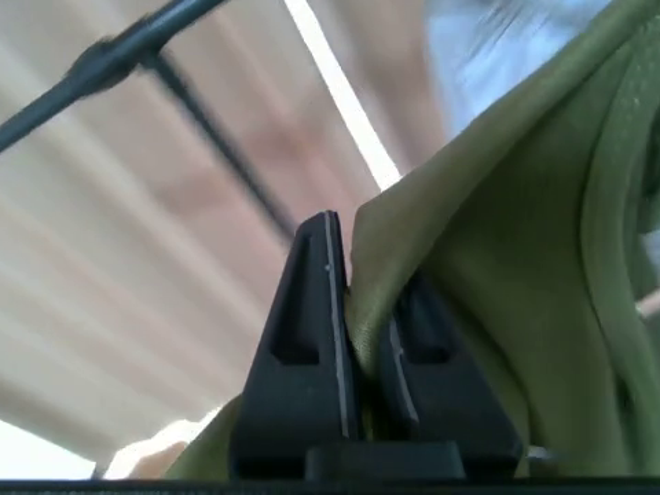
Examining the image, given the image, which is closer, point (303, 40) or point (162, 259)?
point (303, 40)

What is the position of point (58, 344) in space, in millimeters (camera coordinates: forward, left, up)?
(1047, 656, -234)

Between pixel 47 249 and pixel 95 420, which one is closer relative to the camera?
pixel 47 249

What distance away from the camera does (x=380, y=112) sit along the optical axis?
700mm

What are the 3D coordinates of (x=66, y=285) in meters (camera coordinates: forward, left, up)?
(0.897, 0.544, -0.078)

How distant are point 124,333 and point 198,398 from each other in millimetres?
365

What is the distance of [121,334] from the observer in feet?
3.410

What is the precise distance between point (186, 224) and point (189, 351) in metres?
0.439

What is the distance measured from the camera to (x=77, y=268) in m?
0.862

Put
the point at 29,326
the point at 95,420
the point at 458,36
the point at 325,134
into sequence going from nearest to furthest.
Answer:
1. the point at 458,36
2. the point at 325,134
3. the point at 29,326
4. the point at 95,420

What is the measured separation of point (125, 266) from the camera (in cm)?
86.9

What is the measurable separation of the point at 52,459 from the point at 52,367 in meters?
0.520

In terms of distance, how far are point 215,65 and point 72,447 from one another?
1.489 m

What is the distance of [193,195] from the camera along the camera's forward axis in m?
0.752

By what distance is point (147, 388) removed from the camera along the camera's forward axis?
4.042ft

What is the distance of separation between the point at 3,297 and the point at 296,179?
0.693 meters

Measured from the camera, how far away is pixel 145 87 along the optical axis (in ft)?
1.990

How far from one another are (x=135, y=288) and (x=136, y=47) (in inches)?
26.53

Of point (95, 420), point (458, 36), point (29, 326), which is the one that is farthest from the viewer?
point (95, 420)

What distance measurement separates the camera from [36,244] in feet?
2.649

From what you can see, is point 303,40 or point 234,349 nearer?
point 303,40

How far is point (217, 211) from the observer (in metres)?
0.781

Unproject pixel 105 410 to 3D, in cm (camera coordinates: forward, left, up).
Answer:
(131.8, 68.1, -49.2)
